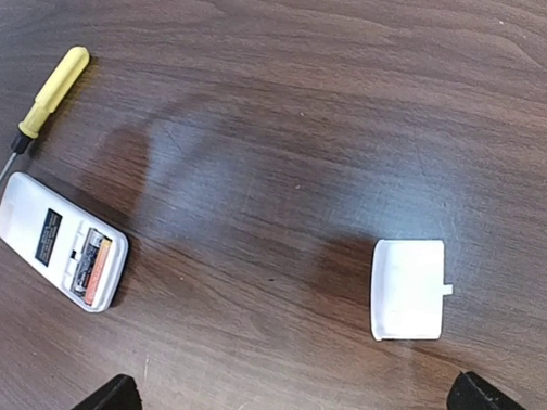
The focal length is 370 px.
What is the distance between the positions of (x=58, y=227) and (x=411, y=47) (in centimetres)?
24.6

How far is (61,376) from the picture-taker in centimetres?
22.0

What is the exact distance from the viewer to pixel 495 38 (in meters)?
0.174

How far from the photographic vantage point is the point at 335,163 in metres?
0.190

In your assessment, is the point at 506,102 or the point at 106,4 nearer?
the point at 506,102

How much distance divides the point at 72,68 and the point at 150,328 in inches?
7.88

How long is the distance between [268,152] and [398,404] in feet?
0.496

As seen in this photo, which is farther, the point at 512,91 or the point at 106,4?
the point at 106,4

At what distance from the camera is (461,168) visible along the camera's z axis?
171 mm

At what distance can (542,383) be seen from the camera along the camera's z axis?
141mm

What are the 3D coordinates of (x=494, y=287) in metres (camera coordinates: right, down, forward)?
(0.110, 0.042, 0.158)

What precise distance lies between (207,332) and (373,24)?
0.664ft

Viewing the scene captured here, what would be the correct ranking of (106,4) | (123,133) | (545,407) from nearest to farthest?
(545,407) < (123,133) < (106,4)

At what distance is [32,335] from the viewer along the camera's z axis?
9.15 inches

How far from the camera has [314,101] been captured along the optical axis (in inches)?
7.80

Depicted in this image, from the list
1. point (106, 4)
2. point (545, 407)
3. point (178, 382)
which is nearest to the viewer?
point (545, 407)

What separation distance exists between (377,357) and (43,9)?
42.5 cm

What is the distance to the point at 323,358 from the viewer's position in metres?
0.176

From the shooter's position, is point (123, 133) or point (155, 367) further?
point (123, 133)

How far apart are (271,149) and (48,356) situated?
0.223 m

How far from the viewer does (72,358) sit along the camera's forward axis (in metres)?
0.219

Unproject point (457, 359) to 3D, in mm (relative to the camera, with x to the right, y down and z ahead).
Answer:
(91, 78, 157)

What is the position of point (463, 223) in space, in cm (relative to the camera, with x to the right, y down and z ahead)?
(9.5, 1.0, 16.7)
